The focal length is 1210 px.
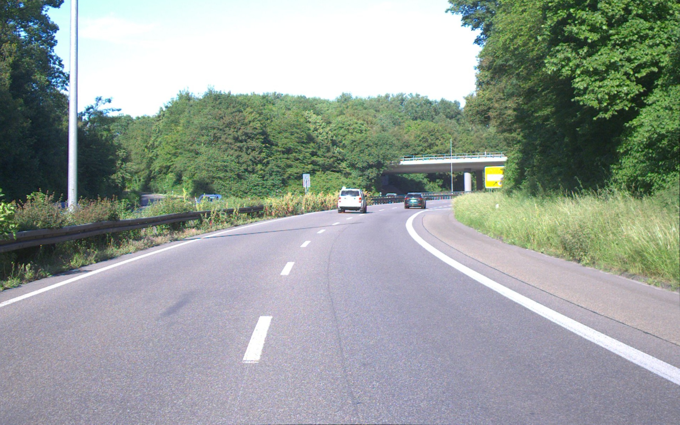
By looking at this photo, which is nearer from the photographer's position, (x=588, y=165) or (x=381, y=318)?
(x=381, y=318)

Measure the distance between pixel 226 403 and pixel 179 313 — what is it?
21.4ft

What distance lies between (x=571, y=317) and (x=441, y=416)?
757 centimetres

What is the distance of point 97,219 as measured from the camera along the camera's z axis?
28.6 meters

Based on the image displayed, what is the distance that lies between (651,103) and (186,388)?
33569 millimetres

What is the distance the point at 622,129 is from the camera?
44.4 m

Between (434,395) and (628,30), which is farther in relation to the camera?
(628,30)

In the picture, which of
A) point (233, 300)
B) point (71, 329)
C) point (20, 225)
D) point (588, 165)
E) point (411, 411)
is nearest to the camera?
point (411, 411)

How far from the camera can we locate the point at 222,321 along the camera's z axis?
14.5 metres

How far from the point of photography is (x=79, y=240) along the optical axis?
2567 centimetres

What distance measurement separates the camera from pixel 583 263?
27.8 meters

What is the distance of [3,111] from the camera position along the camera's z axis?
69.7 m

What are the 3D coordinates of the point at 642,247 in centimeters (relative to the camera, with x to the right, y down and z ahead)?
(597, 77, 2378)

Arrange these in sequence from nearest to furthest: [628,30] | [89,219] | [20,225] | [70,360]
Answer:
[70,360] < [20,225] < [89,219] < [628,30]

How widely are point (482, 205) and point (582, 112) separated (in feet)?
52.5

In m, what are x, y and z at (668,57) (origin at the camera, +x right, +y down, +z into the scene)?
(9.81, -4.43, 35.94)

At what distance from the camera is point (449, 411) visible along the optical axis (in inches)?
345

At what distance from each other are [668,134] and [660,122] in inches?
70.4

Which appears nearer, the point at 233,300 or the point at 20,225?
the point at 233,300

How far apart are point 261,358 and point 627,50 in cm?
2774

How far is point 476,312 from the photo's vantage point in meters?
16.1

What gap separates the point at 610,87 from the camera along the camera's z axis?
3689 cm

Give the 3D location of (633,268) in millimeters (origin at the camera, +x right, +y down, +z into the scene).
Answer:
(5848, 1188, 23961)
